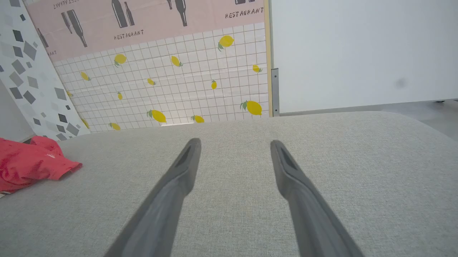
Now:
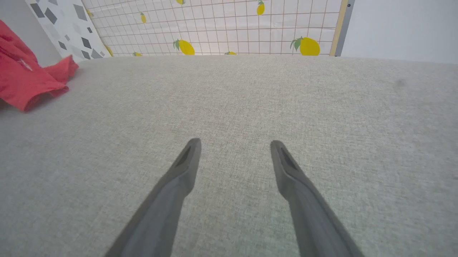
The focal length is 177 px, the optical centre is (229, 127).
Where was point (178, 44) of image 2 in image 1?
[151, 113]
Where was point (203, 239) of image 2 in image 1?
[181, 215]
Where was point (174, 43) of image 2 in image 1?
[147, 112]
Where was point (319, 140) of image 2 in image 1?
[235, 166]
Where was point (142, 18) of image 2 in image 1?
[119, 96]
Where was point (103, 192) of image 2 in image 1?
[126, 210]
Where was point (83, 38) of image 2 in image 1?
[60, 114]
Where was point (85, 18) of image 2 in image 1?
[64, 98]
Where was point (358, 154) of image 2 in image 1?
[250, 169]
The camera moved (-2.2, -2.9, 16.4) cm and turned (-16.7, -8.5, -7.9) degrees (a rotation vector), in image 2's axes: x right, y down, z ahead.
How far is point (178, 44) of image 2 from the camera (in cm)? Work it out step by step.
Match in image 1: (151, 113)
Lens distortion: small
Without the rotation = (151, 113) rotated by (16.7, 8.5, 7.9) degrees = (182, 51)
Disparity in y = 51 - 44 = 7 px, too small to triangulate
Depth by eye ≈ 90.8 cm
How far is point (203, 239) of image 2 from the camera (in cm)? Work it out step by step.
Match in image 1: (181, 215)
Lens distortion: small
Without the rotation = (181, 215) rotated by (16.7, 8.5, 7.9) degrees = (204, 151)
Disparity in y = 151 - 239 = -88 px
Pixels from centre = 151 - 127 = 24 px
Depth = (focal length × move down - pixels from centre × move ahead) / disparity = (177 × (-2.9) - 24 × 16.4) / (-88) = (-513.3 - 393.6) / (-88) = -906.9 / (-88) = 10.3 cm
